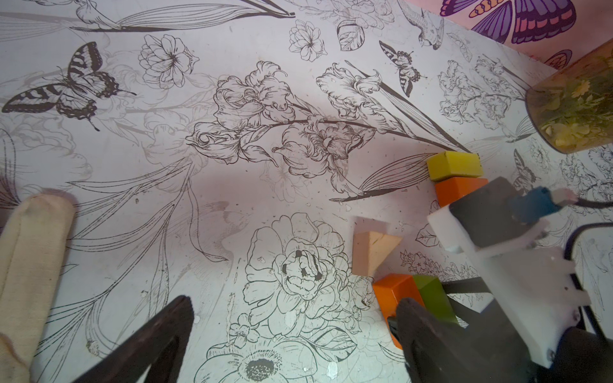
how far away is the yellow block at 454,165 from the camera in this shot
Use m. 0.273 meters
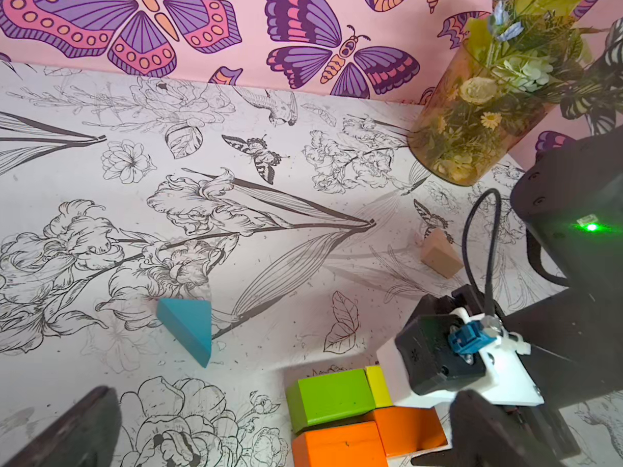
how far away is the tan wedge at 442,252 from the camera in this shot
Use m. 0.433 meters
